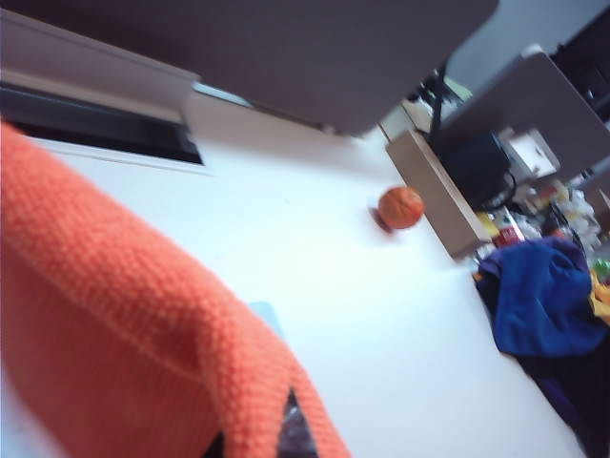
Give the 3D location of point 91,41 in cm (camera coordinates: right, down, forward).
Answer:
(-22.5, -19.1, 44.0)

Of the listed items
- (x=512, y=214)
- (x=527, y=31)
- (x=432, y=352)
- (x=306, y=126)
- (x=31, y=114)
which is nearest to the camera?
(x=31, y=114)

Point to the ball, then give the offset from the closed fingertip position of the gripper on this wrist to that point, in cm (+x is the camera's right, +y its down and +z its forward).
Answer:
[401, 206], offset (15.5, -7.7, 61.8)

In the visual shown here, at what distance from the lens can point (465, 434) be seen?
1.820 ft

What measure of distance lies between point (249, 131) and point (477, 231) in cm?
48.5

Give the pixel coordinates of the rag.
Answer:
[114,324]

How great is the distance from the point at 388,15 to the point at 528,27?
1.721m

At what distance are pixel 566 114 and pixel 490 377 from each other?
1.993ft

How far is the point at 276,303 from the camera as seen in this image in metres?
0.470

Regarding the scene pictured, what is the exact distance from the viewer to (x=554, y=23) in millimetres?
1919

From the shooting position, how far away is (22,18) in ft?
1.294

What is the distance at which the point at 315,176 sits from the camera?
70.1 centimetres

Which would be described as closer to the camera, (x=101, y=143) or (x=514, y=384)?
(x=101, y=143)

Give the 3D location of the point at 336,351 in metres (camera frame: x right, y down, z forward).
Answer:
(0.027, 0.137, 0.489)

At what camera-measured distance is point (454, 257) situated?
87.3 centimetres

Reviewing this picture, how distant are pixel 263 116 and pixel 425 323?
0.413 meters

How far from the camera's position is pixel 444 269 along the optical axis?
81.6cm

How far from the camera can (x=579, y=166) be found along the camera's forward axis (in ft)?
3.499

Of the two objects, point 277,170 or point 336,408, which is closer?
point 336,408
